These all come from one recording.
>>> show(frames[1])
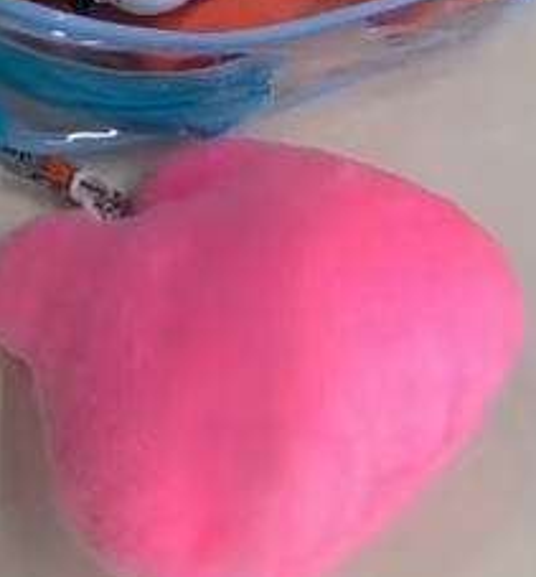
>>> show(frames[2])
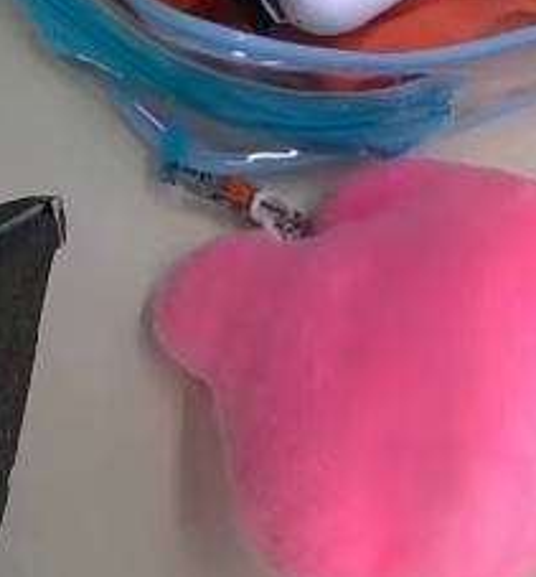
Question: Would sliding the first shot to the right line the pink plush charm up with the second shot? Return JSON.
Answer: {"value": "yes"}

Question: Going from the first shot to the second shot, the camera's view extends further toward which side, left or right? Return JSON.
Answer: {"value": "left"}

